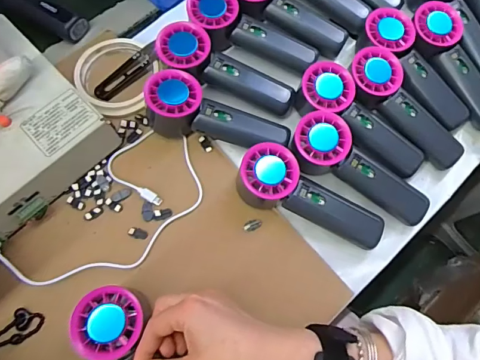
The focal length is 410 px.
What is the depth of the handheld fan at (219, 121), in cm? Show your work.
Endpoints: (155, 73), (285, 144)
True size ≈ 15.6 cm
Size in pixels = √((285 - 155)² + (144 - 73)²) = 148 px
Distance from the camera = focal length · true size / size in pixels = 410 · 15.6 / 148 = 43.2 cm
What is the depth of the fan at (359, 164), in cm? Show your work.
Endpoints: (300, 119), (414, 225)
True size ≈ 16.4 cm
Size in pixels = √((414 - 300)² + (225 - 119)²) = 156 px
Distance from the camera = focal length · true size / size in pixels = 410 · 16.4 / 156 = 43.1 cm
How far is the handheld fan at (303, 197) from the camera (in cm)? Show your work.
Endpoints: (238, 168), (384, 223)
True size ≈ 16.0 cm
Size in pixels = √((384 - 238)² + (223 - 168)²) = 156 px
Distance from the camera = focal length · true size / size in pixels = 410 · 16.0 / 156 = 42.1 cm
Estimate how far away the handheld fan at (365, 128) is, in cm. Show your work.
Endpoints: (301, 79), (423, 155)
True size ≈ 15.6 cm
Size in pixels = √((423 - 301)² + (155 - 79)²) = 144 px
Distance from the camera = focal length · true size / size in pixels = 410 · 15.6 / 144 = 44.4 cm
